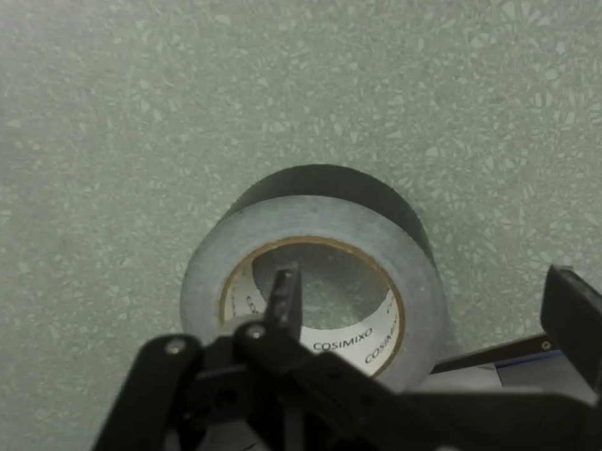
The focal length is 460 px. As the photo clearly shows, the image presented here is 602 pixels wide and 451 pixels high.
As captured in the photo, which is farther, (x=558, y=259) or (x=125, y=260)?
(x=125, y=260)

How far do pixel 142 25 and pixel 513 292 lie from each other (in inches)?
8.85

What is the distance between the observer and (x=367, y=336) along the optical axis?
0.238m

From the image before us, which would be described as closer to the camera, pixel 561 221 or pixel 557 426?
pixel 557 426

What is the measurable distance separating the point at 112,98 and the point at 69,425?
8.79 inches

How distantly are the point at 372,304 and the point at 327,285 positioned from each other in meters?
0.027

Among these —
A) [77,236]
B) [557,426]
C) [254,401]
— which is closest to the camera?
[557,426]

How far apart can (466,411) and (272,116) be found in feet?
0.551

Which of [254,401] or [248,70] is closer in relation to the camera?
[254,401]

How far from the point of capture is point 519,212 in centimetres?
22.1

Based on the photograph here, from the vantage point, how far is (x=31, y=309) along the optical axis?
28.6 centimetres

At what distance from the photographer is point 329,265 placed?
0.247 m

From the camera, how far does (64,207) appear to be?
0.843 feet

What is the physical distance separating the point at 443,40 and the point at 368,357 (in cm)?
15.1

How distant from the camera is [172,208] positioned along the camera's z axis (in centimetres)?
24.8

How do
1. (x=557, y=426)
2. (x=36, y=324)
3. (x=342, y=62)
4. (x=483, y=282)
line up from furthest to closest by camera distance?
(x=36, y=324), (x=483, y=282), (x=342, y=62), (x=557, y=426)

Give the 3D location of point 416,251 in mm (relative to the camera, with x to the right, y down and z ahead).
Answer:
(46, 10, 180)

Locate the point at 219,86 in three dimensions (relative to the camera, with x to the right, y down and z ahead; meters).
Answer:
(-0.038, -0.066, 0.221)

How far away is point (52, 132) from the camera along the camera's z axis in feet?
0.794

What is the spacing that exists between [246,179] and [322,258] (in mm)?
58

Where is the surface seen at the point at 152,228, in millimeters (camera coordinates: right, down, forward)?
(-80, 2, 254)

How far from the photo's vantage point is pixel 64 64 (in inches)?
8.97

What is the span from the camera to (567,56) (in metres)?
0.194
